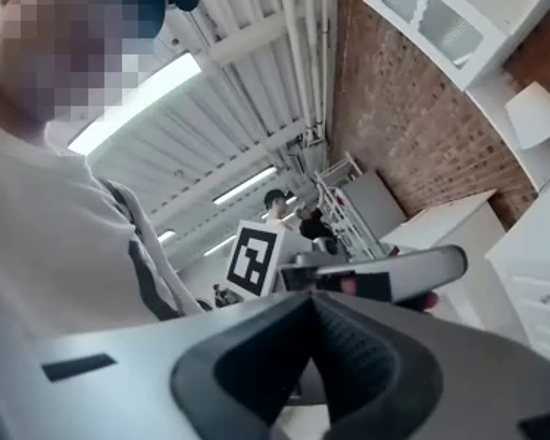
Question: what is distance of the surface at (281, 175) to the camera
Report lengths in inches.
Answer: The surface at (281, 175) sits about 179.4 in away.

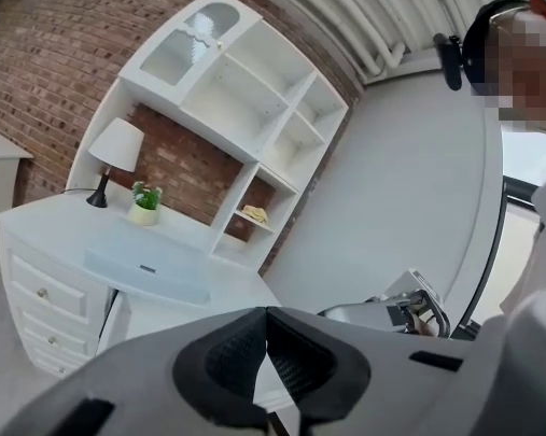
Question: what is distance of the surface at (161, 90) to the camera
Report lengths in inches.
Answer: The surface at (161, 90) sits about 17.5 in away.

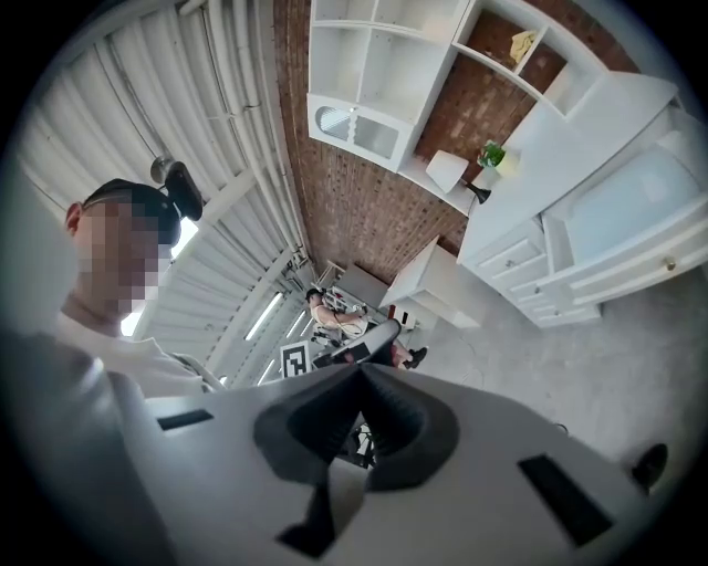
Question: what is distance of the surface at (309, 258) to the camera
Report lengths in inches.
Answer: The surface at (309, 258) sits about 146.8 in away.

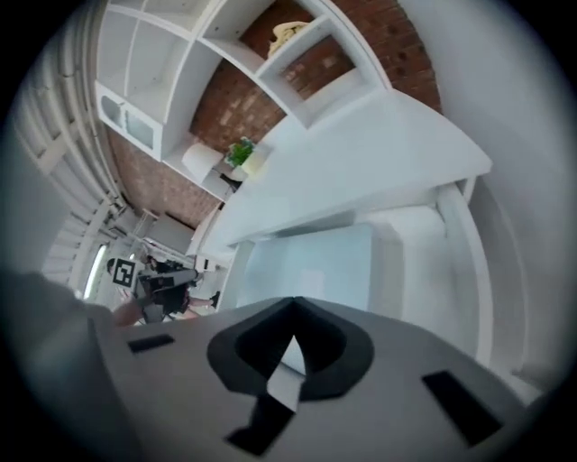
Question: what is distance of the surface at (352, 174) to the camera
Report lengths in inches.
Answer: The surface at (352, 174) sits about 7.3 in away.

